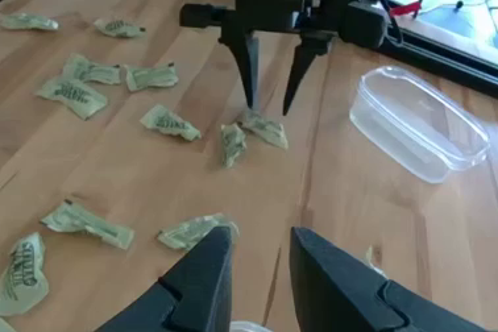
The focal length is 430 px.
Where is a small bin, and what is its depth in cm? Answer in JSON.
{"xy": [430, 133], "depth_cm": 45.6}
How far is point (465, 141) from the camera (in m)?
0.455
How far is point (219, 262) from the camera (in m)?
0.084
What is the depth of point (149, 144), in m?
0.383
